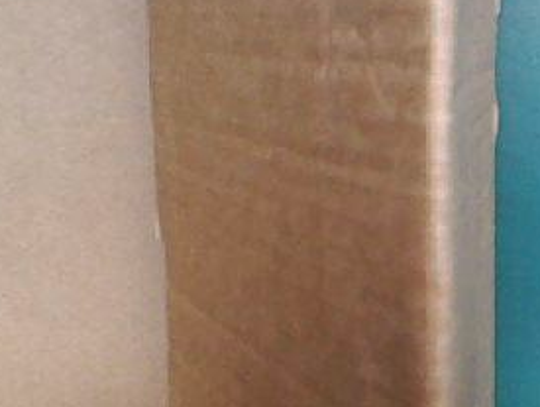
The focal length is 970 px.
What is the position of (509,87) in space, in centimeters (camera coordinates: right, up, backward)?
(5.2, 2.6, -20.9)

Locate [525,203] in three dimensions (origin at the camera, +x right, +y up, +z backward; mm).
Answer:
(57, 0, -211)

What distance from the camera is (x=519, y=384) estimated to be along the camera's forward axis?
21.7 cm

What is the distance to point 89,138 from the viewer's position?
0.761ft

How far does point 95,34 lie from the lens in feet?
0.748

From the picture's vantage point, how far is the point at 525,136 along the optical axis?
20.9 centimetres

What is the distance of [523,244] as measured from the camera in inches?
8.36

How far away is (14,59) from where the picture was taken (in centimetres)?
23.4

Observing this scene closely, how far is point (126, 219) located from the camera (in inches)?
9.16

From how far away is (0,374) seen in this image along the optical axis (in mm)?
247

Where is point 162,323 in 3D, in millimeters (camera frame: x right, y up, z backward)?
(-25, -28, -234)

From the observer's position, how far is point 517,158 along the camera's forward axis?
210 millimetres
